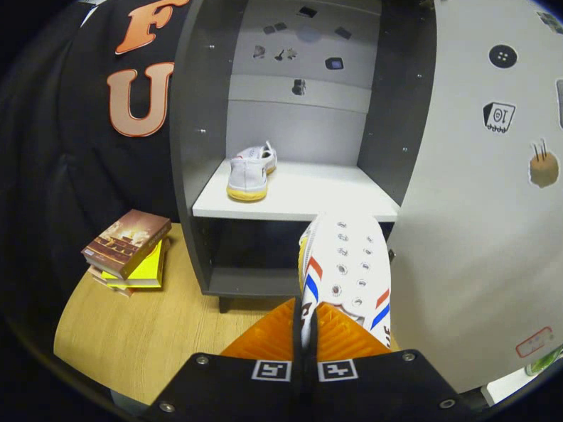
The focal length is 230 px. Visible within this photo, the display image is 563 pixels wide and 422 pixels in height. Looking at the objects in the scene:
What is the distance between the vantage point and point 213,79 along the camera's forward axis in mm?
322

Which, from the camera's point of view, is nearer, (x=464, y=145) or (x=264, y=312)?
(x=464, y=145)

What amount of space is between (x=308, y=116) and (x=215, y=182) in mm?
288

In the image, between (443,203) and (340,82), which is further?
(340,82)

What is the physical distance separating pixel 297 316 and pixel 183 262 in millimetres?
554

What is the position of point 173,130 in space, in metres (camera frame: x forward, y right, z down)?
(0.235, -0.127, -0.104)

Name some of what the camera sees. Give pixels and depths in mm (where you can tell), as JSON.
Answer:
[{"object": "wooden floor", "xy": [151, 329], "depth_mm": 386}, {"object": "grey shoe cabinet", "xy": [201, 116], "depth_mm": 309}, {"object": "white shoe", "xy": [346, 265]}]

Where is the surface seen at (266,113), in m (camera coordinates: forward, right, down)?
(0.503, -0.039, -0.262)

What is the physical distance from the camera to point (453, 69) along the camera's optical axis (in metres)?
0.176

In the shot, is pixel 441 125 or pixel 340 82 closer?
pixel 441 125

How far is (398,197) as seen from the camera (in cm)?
37.8

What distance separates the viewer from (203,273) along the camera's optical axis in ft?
1.220

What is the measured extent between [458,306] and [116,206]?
0.978 m

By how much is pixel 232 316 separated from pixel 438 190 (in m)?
0.479

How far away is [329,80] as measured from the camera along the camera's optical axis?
461 millimetres

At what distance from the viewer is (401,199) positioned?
368mm

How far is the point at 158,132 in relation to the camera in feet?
1.851

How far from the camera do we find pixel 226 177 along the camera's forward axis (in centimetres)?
43.2
